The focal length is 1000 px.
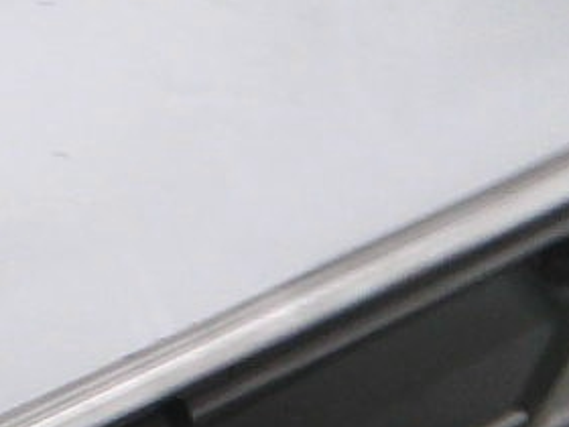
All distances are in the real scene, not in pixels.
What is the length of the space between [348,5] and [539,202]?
118mm

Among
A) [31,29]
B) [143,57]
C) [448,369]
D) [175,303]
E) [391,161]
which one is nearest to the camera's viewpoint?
[31,29]

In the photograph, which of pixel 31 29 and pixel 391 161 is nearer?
pixel 31 29

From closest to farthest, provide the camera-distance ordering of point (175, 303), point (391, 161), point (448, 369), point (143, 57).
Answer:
point (143, 57) → point (175, 303) → point (391, 161) → point (448, 369)

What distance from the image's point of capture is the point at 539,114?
0.40m

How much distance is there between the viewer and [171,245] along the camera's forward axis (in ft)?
1.10

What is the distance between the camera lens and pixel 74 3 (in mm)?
297

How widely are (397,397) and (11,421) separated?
1023 mm

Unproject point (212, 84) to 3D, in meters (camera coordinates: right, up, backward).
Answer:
(-0.023, 0.042, -0.327)

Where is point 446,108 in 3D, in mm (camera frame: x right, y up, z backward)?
(58, 38, -377)

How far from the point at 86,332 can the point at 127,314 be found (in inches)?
0.60

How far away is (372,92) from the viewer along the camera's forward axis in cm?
35.9

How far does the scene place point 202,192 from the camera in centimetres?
33.5

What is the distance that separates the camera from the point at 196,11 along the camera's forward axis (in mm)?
318

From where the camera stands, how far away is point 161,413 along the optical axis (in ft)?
1.47

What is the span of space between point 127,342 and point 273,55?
10.8 centimetres

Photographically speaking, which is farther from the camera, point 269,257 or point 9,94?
point 269,257

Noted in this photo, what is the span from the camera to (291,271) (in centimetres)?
36.2

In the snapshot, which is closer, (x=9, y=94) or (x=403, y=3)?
(x=9, y=94)

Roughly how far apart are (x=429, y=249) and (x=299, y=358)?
4.87 inches

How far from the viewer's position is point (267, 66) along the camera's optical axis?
0.34 metres

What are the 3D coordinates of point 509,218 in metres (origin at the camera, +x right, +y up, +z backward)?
(0.085, -0.002, -0.401)
